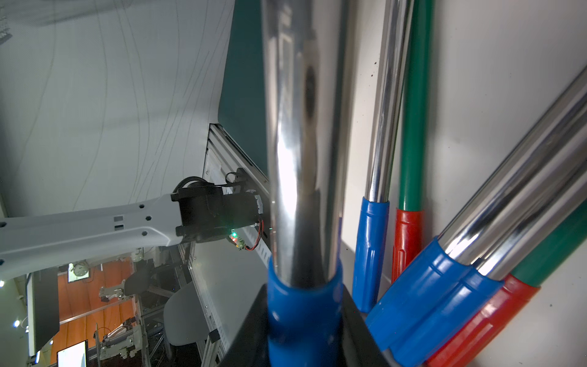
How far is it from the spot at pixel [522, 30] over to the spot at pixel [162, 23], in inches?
20.5
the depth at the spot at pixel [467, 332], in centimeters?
15.7
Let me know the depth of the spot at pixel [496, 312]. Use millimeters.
145
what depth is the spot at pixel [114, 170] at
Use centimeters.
47.9
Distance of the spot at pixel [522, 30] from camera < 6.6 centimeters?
no
